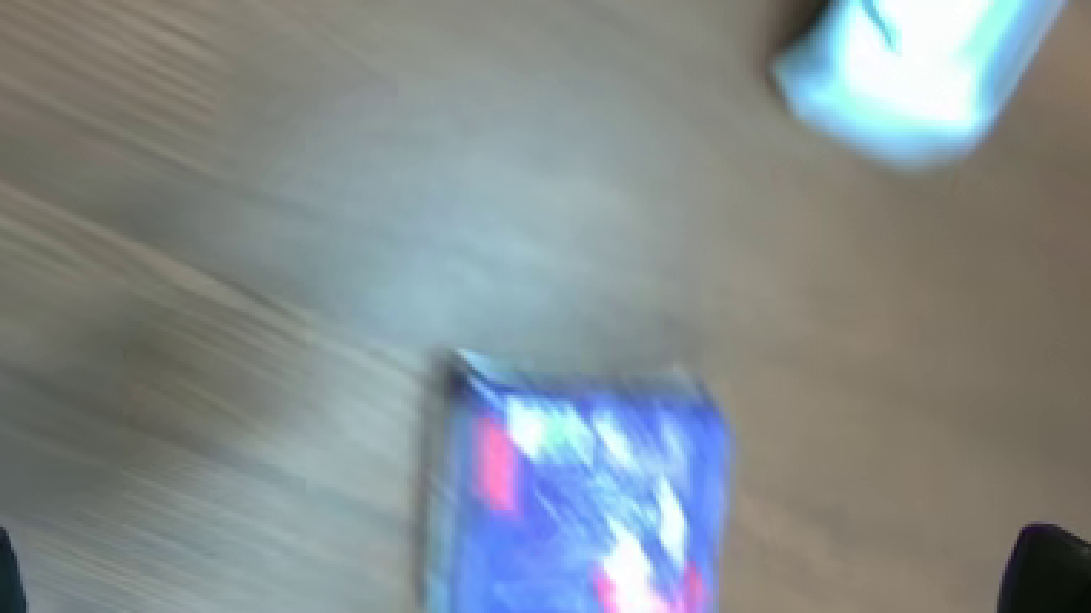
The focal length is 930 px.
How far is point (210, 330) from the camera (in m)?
0.434
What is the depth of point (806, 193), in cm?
51.4
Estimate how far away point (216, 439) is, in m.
0.433
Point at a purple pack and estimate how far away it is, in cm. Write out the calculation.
Pixel: (582, 462)
Opposite edges: (432, 498), (722, 528)
Size in pixels = √((722 - 432)² + (528 - 498)²) = 292 px
Actual size ≈ 14.0 cm
Distance = focal length · actual size / size in pixels = 930 · 14.0 / 292 = 44.6 cm
